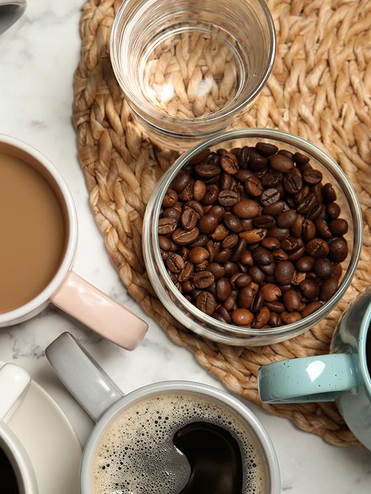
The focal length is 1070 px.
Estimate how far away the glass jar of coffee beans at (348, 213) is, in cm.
52.8
